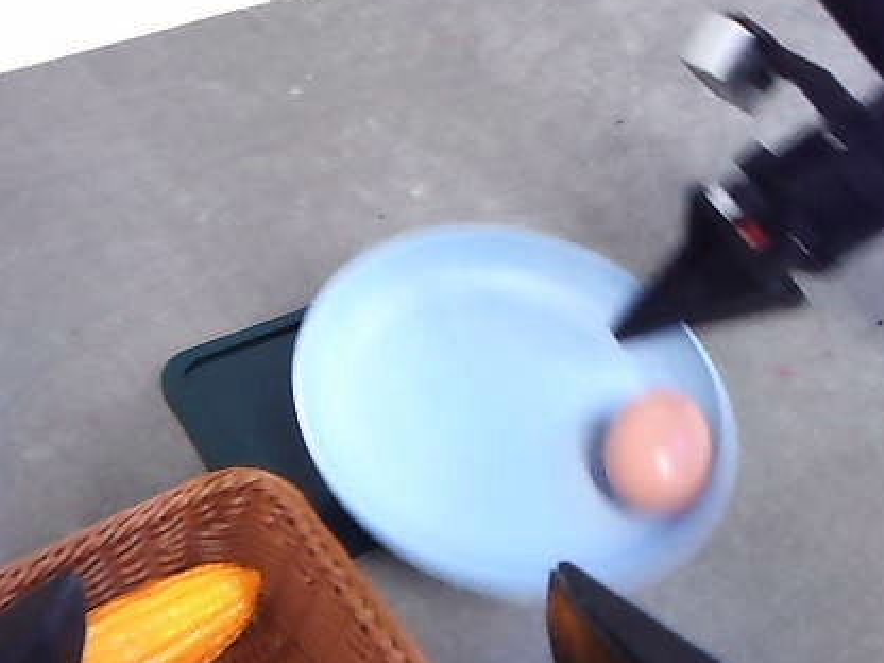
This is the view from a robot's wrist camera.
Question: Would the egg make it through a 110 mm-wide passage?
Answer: yes

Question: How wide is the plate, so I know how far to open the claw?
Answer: Around 221 mm, I'd say.

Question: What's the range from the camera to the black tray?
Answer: 576 mm or so.

